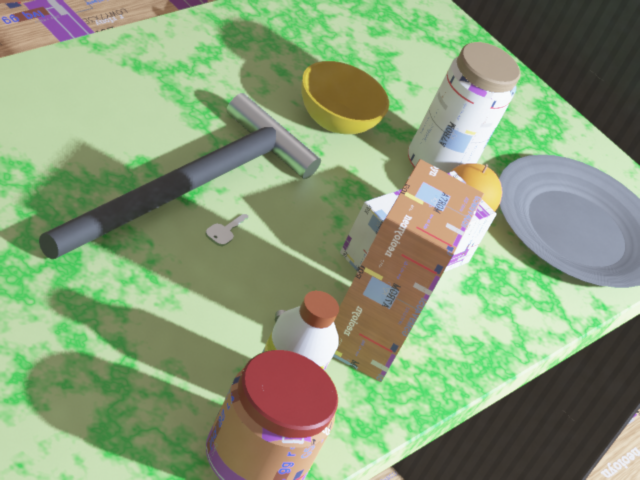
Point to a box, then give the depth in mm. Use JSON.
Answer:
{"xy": [403, 268], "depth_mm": 1269}

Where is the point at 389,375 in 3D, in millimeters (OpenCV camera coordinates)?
(63, 123, 1363)

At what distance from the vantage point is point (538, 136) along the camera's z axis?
1713 millimetres

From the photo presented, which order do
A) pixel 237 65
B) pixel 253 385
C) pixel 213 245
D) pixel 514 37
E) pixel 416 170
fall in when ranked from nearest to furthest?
pixel 253 385 < pixel 416 170 < pixel 213 245 < pixel 237 65 < pixel 514 37

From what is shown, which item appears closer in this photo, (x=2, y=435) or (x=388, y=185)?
(x=2, y=435)

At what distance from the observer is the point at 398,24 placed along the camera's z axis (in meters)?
1.780

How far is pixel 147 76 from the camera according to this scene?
1550 millimetres

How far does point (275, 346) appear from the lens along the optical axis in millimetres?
1240

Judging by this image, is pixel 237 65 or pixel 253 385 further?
pixel 237 65

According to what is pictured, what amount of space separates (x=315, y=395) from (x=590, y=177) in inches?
23.73

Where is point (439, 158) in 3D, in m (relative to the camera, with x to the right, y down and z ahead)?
(0.124, -0.084, 1.559)

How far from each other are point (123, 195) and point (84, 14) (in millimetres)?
1529

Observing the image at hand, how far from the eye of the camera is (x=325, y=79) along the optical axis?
1.615 m

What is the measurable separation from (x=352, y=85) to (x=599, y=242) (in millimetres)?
313

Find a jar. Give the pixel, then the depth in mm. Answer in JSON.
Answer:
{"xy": [466, 107], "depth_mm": 1513}

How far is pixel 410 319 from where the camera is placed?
4.258ft

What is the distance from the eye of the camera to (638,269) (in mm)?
1579

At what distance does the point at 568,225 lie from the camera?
1606 mm

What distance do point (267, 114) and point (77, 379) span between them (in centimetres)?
40.7
